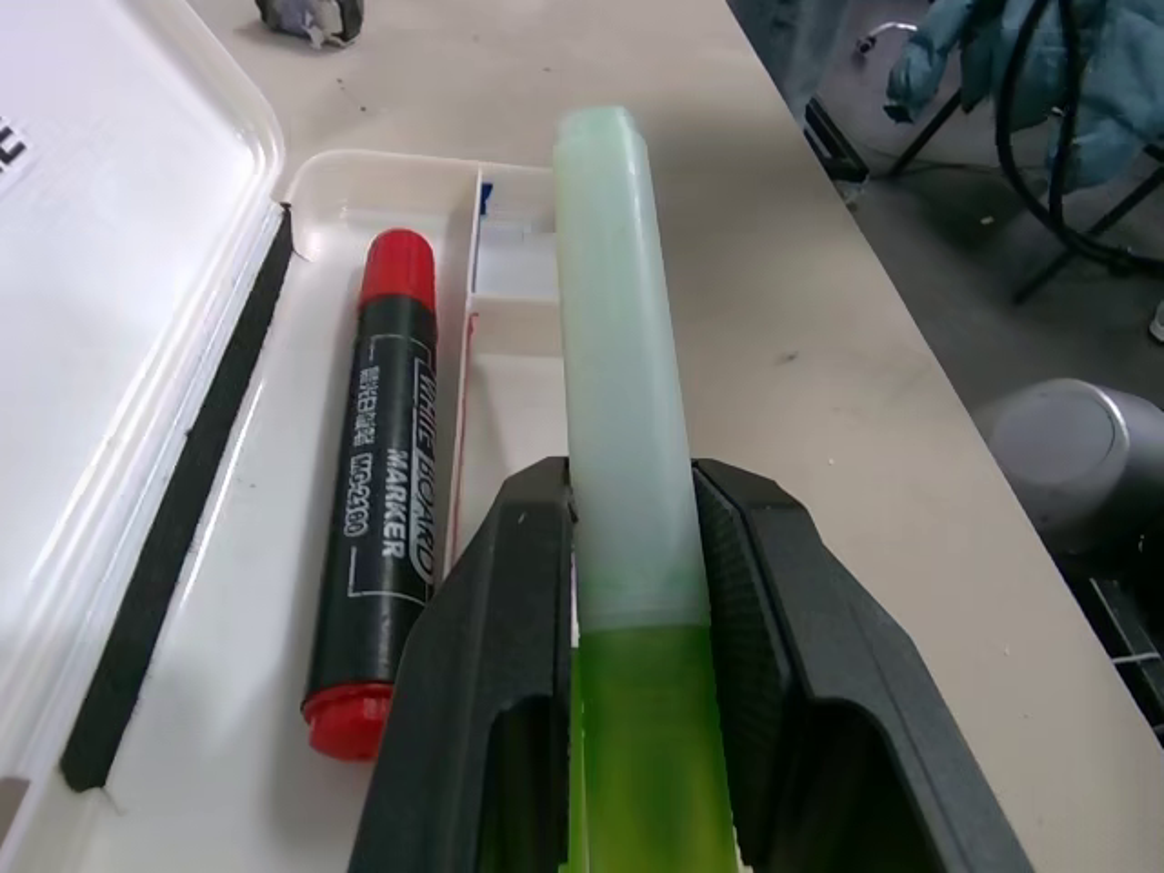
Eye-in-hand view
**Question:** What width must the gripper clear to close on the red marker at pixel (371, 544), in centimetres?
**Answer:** Somewhere near 1.7 centimetres.

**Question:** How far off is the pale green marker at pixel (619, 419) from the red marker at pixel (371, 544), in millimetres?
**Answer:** Roughly 51 millimetres in a straight line.

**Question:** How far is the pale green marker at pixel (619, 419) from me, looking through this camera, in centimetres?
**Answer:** The pale green marker at pixel (619, 419) sits about 9.2 centimetres away.

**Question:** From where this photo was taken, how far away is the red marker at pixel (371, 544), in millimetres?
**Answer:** It's 117 millimetres away.

